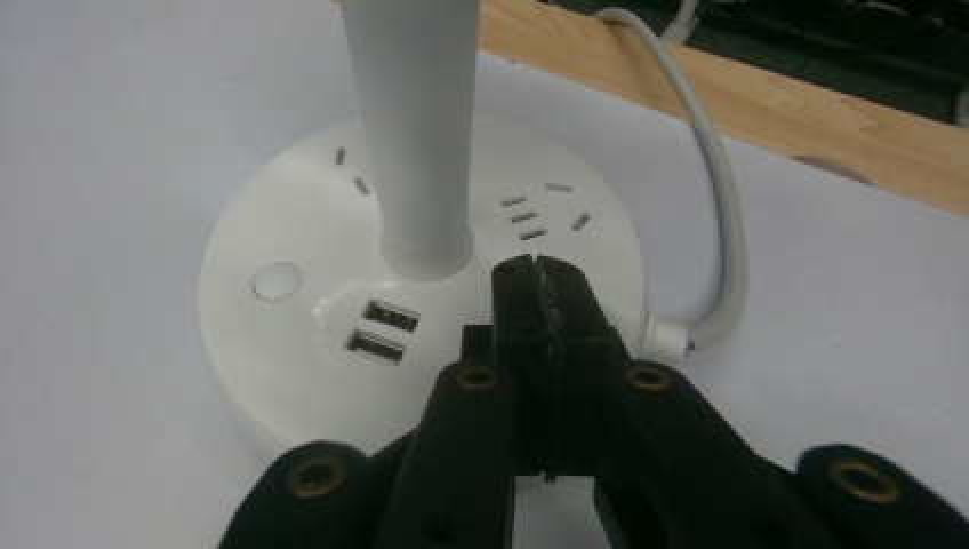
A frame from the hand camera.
- If a waterline drawn on the image rose steadily from its bottom edge, which of the round button @ (282, 280) or the stem @ (417, 138) would it reach first? Answer in JSON.
- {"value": "the round button"}
- Suppose the round button @ (282, 280) and a cup placed at the exact middle of the image trade positions. Which way does the round button @ (282, 280) travel, left or right? Answer in JSON.
- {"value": "right"}
